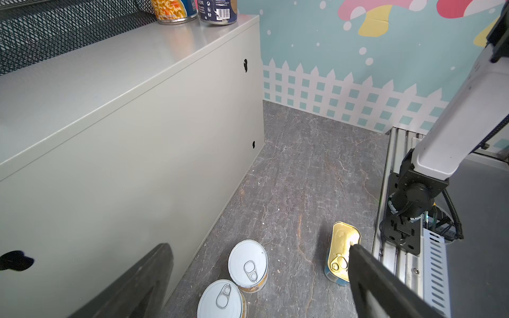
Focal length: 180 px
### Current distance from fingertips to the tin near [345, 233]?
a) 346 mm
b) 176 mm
a) 346 mm

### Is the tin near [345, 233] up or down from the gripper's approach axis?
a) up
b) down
b) down

